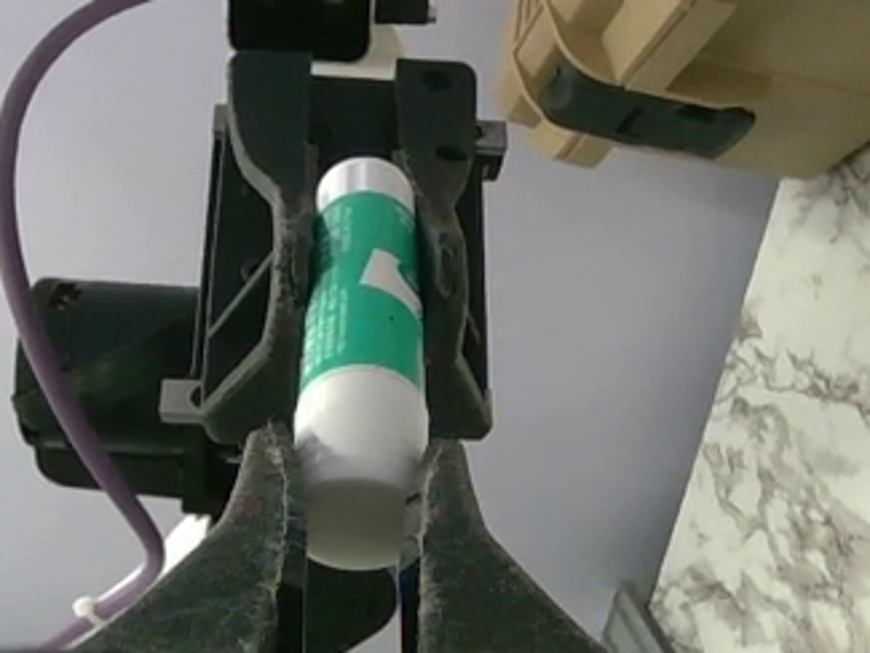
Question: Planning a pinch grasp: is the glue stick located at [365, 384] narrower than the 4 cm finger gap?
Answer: Yes.

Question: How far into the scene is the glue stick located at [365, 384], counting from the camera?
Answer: Approximately 15.0 cm.

